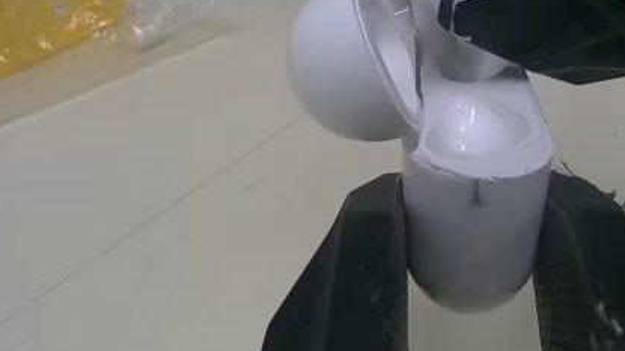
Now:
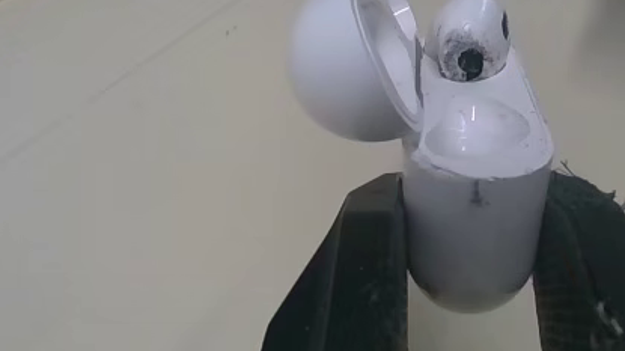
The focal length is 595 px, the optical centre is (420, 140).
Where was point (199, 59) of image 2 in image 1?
[213, 191]
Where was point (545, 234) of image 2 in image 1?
on the gripper
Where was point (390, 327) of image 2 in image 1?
on the gripper
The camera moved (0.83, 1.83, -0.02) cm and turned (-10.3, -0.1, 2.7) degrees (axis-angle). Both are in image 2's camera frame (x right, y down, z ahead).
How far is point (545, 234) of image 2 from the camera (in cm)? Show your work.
Match in image 1: it moves with the camera, so can't triangulate
Depth: about 8.1 cm
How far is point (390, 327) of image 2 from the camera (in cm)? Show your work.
Match in image 1: it moves with the camera, so can't triangulate
Depth: about 6.3 cm
